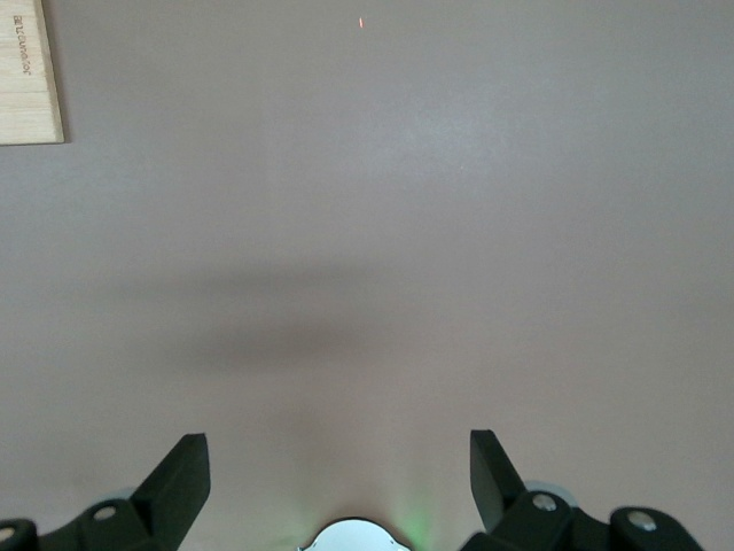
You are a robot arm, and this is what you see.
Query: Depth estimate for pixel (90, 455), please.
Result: 708 mm.
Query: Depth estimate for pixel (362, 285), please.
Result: 646 mm.
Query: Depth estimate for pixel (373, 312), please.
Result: 655 mm.
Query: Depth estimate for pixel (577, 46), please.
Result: 578 mm.
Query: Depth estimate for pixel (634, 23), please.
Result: 571 mm.
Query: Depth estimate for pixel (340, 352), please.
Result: 668 mm.
